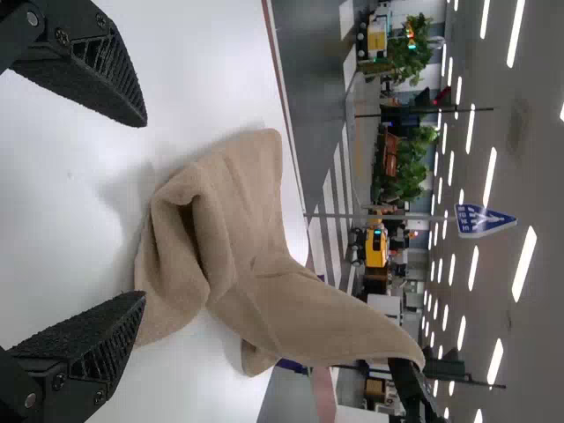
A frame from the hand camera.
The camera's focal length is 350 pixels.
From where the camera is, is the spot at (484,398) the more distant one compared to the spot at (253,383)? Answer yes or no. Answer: yes
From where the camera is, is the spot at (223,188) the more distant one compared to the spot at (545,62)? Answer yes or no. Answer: no
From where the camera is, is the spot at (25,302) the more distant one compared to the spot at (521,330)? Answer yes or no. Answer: no
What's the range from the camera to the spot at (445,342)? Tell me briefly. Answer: The spot at (445,342) sits about 9.9 metres away.
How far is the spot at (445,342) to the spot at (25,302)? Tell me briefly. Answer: Estimated: 11.5 metres.
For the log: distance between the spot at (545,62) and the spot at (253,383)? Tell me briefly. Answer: Somewhere around 5.4 metres.
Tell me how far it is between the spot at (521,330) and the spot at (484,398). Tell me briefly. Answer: Best guess: 2.7 metres.
